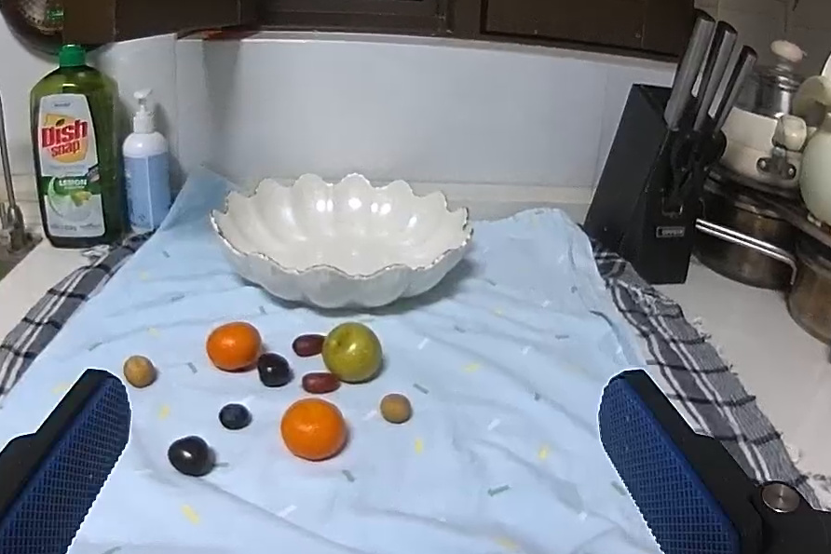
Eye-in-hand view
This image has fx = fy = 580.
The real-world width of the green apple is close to 0.048 meters.
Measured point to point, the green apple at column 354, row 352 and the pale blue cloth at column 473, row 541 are 0.184 meters apart.
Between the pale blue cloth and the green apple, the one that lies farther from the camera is the green apple.
